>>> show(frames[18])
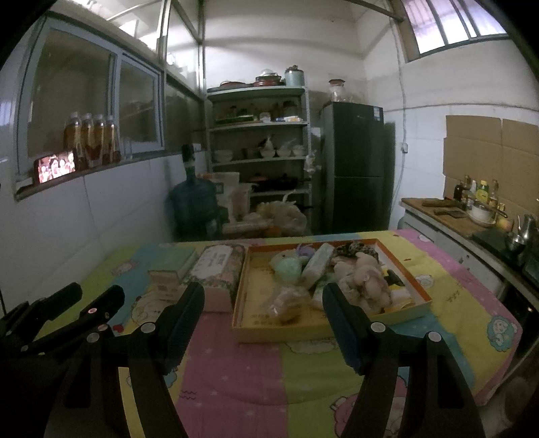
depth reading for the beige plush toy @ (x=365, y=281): 0.25 m.
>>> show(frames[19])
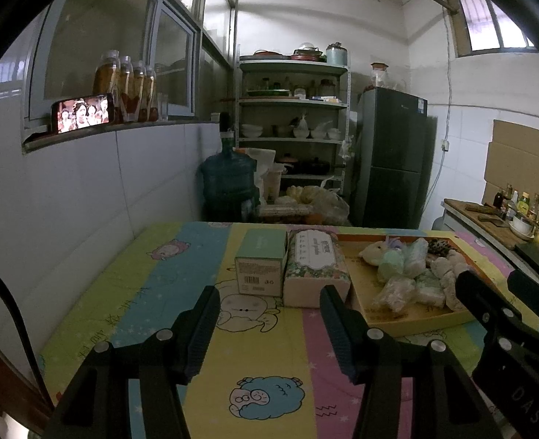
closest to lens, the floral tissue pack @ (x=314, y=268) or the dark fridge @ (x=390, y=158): The floral tissue pack.
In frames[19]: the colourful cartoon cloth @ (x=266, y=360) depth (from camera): 0.21 m.
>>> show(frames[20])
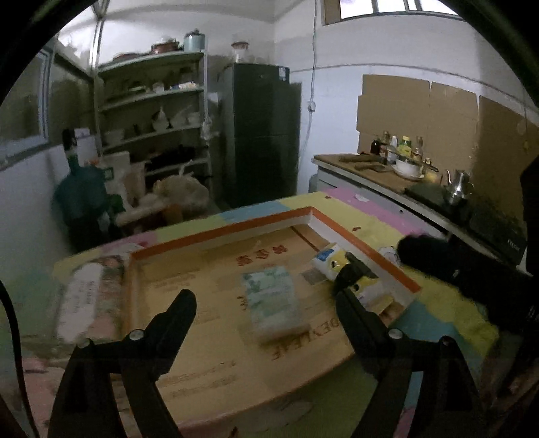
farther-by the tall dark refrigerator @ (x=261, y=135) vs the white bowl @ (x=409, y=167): 0.90 m.
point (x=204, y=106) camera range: 1.48 m.
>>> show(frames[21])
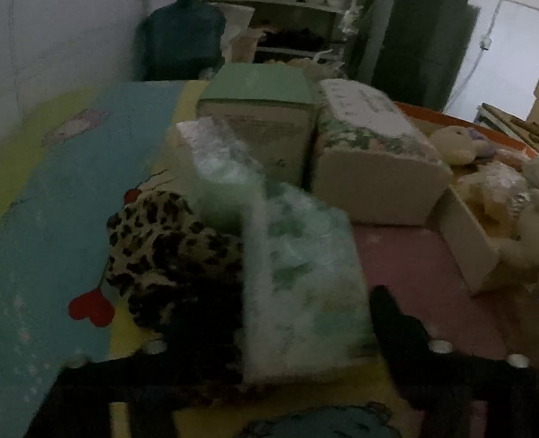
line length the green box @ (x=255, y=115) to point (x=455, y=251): 0.15 m.
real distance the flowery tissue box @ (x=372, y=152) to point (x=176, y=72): 0.85 m.
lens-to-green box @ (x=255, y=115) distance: 0.14 m.
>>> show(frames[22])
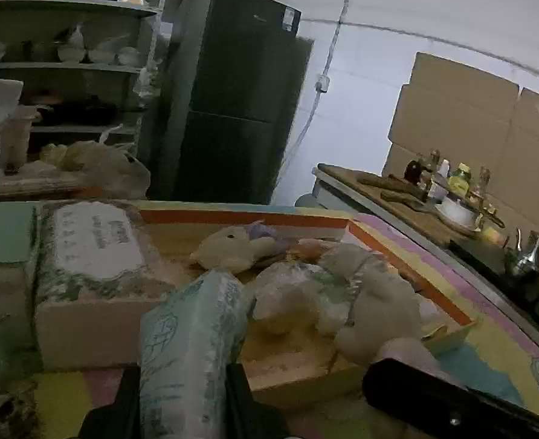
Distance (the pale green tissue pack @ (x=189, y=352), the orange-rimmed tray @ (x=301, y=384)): 0.12 m.
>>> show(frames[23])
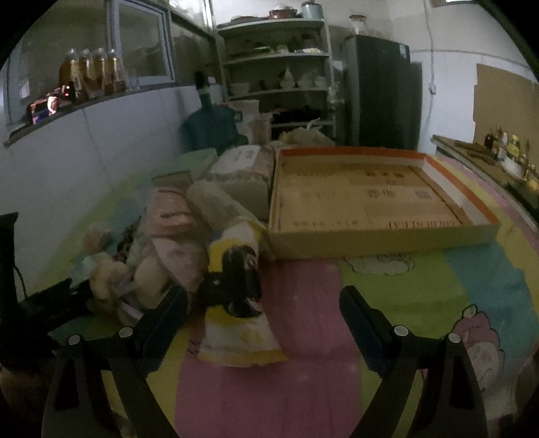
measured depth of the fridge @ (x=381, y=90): 1.29 m.
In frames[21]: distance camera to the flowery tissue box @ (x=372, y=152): 0.14 m.
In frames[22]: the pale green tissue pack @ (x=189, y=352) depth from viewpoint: 0.10 m.
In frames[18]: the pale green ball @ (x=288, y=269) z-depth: 0.33 m.
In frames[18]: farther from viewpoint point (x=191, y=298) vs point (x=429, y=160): Point (x=429, y=160).
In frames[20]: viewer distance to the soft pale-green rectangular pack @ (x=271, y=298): 0.19 m.
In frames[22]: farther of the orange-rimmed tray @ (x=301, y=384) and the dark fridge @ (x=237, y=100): The dark fridge.
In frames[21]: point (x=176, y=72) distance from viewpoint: 0.78 m.
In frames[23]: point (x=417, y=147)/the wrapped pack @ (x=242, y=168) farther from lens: Point (x=417, y=147).
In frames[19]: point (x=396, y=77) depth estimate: 1.87 m.
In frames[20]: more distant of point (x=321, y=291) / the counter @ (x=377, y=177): The counter @ (x=377, y=177).
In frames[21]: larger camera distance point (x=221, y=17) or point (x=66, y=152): Point (x=221, y=17).
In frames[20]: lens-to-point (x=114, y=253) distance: 0.29 m.
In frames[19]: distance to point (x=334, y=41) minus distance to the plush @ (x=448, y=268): 1.49 m.
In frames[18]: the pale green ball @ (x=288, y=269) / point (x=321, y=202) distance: 2.07 m.
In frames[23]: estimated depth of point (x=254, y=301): 0.13 m.
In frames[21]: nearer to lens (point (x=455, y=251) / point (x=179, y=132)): Point (x=179, y=132).
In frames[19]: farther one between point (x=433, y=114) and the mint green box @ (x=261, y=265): Point (x=433, y=114).
